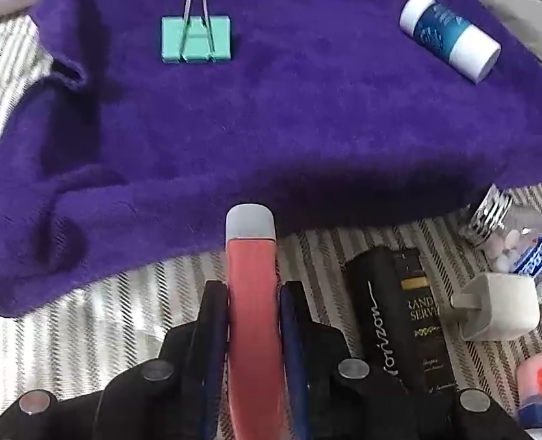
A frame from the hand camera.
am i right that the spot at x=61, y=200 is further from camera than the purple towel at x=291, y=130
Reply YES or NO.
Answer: NO
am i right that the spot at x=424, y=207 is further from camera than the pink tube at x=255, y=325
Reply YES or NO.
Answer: YES
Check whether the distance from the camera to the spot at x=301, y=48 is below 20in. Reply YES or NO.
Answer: YES
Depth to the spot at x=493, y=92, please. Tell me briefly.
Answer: Measured from the camera, the spot at x=493, y=92 is 258mm away.
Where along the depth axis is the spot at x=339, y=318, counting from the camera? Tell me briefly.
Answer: The camera is separated from the spot at x=339, y=318 by 161mm.
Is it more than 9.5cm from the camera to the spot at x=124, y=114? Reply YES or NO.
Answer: YES
